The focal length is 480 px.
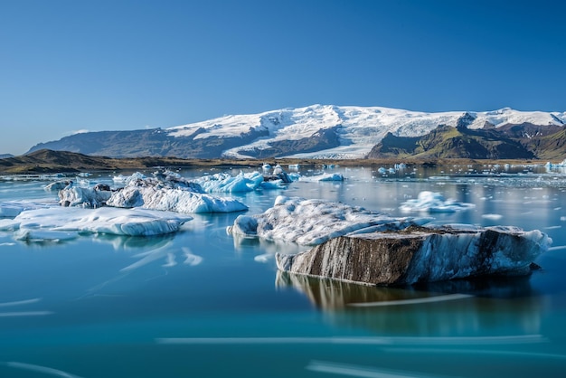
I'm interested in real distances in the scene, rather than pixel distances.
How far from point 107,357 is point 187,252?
18.4 feet

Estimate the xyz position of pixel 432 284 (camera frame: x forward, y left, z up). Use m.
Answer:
(7.86, -2.46, -1.57)

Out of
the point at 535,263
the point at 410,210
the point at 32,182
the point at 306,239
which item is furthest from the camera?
the point at 32,182

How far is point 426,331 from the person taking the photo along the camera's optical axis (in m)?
6.17

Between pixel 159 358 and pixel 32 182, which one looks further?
pixel 32 182

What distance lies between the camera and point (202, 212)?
18.2m

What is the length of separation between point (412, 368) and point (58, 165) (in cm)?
6756

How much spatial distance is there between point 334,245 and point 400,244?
46.2 inches

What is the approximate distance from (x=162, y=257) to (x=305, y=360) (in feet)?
19.8

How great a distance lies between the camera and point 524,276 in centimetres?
840

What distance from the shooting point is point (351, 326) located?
6320 mm

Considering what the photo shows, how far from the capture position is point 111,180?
43.3 metres

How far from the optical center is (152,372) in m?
5.20

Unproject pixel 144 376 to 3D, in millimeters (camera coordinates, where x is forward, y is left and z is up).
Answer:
(5109, 1482, -2003)

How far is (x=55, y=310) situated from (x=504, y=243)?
7389 mm

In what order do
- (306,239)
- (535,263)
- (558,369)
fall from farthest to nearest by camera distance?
(306,239), (535,263), (558,369)

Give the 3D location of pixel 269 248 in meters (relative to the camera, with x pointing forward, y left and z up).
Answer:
(11.18, 0.31, -1.38)

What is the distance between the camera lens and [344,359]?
17.8ft

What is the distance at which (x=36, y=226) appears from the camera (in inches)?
541

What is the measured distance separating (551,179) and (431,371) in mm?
39148

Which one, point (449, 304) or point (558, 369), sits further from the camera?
point (449, 304)

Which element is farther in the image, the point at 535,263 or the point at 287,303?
the point at 535,263

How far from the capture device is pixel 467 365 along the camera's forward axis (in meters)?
5.24
